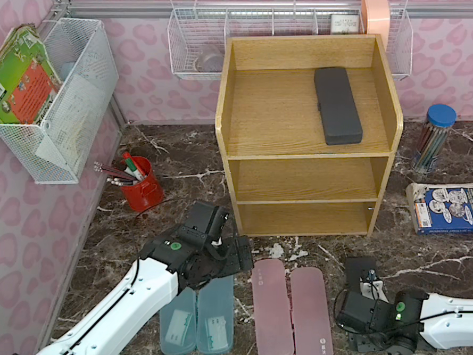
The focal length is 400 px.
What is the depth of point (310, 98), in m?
0.829
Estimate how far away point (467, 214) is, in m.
0.992
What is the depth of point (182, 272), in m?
0.572
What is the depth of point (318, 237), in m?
0.985
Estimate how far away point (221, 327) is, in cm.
83.0
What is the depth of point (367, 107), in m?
0.811
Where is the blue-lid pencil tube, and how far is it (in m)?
(441, 117), 0.964 m
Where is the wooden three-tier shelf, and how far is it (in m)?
(287, 181), 0.886 m
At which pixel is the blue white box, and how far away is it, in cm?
(434, 207), 100.1 cm
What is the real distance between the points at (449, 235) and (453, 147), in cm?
30.2
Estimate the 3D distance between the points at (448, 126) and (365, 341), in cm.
53.7
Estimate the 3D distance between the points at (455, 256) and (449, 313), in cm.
43.8
